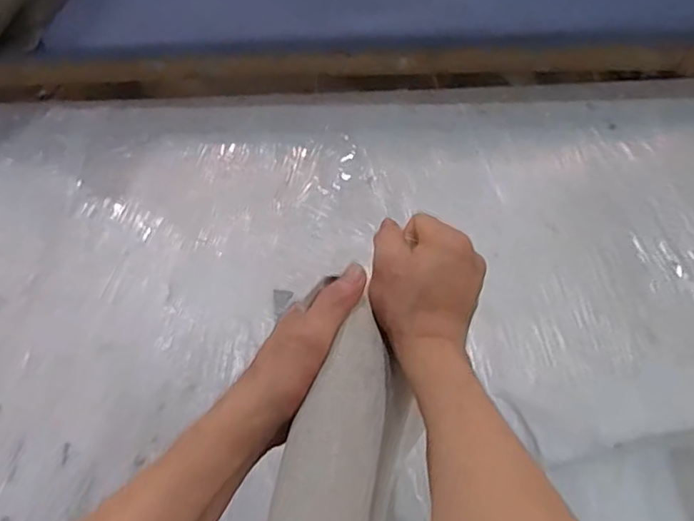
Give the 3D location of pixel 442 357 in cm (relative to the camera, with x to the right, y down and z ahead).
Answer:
(6.5, 6.7, 37.5)

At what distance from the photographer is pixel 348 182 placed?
3.381 ft

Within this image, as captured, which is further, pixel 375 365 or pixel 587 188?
pixel 587 188

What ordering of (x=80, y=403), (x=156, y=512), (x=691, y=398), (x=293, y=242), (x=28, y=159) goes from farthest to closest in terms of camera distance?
(x=28, y=159), (x=293, y=242), (x=80, y=403), (x=691, y=398), (x=156, y=512)

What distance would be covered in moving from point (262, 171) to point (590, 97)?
682mm

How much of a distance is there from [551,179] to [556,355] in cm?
34.8

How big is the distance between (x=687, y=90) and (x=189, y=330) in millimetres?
1065

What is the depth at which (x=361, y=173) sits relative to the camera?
104.0 cm

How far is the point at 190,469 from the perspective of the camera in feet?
1.136

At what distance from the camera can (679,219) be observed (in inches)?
37.54

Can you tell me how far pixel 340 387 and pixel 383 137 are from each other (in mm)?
793

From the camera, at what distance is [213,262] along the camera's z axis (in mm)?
953

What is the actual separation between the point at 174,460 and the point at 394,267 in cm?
20.1

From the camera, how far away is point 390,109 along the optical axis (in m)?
1.134

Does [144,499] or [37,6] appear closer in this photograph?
[144,499]

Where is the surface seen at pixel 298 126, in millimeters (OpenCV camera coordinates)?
(-96, -266, 1101)

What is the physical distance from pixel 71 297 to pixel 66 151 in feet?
1.157

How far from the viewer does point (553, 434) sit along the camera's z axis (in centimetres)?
75.9

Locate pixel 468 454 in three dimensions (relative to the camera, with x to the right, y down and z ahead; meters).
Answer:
(0.072, 0.115, 0.323)

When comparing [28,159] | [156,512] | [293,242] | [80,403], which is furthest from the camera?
[28,159]

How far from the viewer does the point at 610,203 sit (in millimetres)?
974

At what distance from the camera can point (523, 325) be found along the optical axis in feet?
2.830

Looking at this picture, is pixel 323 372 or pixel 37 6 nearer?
pixel 323 372
